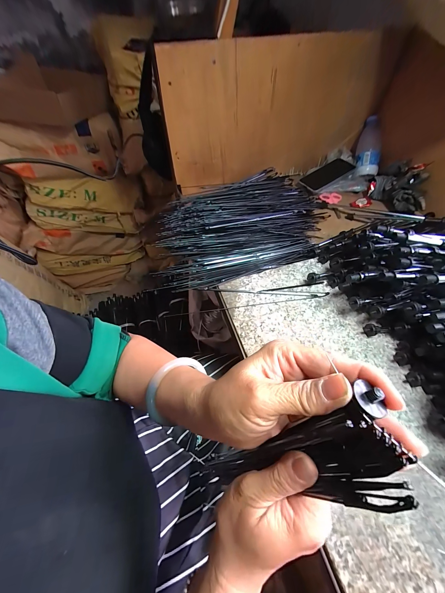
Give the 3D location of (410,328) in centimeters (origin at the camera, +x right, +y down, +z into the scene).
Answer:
(28.4, 4.9, 33.7)

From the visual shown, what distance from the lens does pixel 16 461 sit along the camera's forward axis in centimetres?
15.5

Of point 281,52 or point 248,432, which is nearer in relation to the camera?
point 248,432

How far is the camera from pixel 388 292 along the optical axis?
14.01 inches

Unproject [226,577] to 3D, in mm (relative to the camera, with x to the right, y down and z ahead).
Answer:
(3, 196, 155)

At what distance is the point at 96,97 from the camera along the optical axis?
86.6cm

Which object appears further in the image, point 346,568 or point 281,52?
point 281,52

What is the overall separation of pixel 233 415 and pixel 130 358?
0.572 feet

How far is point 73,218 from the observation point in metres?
1.063

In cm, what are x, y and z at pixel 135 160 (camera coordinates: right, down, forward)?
(-32.5, -51.2, 83.6)

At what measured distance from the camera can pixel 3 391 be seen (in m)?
0.156

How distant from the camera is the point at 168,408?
210 millimetres

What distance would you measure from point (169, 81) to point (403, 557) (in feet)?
2.516

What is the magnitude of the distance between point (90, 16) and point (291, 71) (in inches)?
41.88

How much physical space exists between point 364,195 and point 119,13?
36.42 inches

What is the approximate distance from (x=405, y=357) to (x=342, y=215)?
409 millimetres

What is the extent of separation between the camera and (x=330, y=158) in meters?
0.707

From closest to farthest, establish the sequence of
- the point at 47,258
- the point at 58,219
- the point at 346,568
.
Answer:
1. the point at 346,568
2. the point at 58,219
3. the point at 47,258

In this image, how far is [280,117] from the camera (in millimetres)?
585

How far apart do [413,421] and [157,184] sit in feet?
3.464

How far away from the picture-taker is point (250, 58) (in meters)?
0.412

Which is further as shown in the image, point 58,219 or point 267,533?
point 58,219

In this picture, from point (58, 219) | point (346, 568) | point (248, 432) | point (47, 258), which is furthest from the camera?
point (47, 258)
